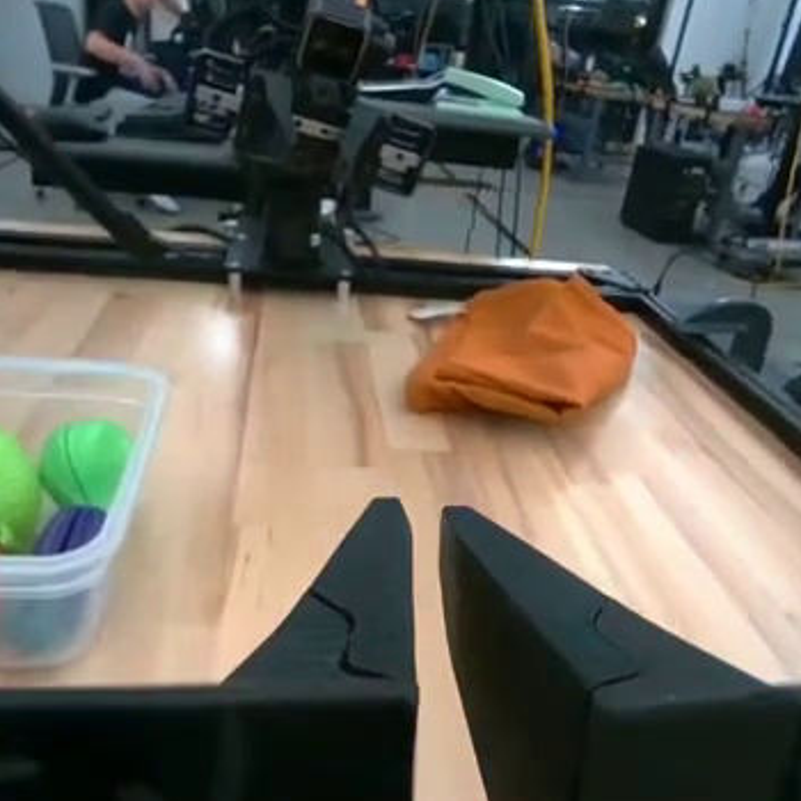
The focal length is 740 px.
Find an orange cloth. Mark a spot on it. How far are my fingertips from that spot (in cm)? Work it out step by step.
Where the fingertips would meet: pixel (411, 535), depth ≈ 10.9 cm
Orange cloth: pixel (532, 358), depth ≈ 57.9 cm
Forward = object depth - fingertip depth = 57.9 - 10.9 = 47.0 cm
Right of the fingertips ≈ 14.0 cm
Down from the fingertips ≈ -5.8 cm
Straight-line distance = sqrt(forward^2 + right^2 + down^2) = sqrt(47.0^2 + 14.0^2 + (-5.8)^2) = 49.4 cm
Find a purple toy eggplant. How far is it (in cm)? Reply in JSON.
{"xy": [37, 621], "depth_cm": 27.4}
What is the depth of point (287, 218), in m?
0.726
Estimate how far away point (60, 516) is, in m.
0.333
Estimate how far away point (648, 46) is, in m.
4.801
